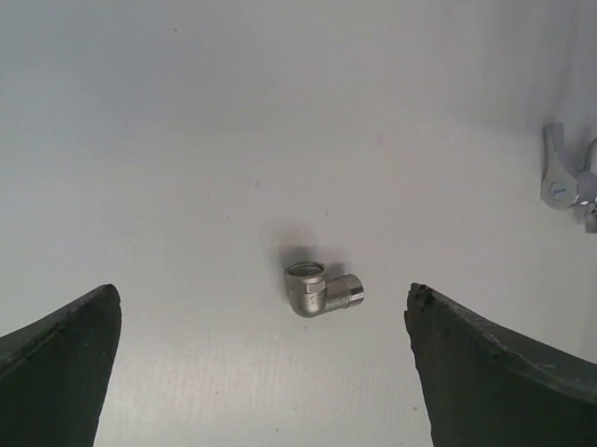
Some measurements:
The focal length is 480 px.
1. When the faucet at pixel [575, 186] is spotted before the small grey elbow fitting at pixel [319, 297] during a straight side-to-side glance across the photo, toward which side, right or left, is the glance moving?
left
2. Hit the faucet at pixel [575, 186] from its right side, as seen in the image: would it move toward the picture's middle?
yes
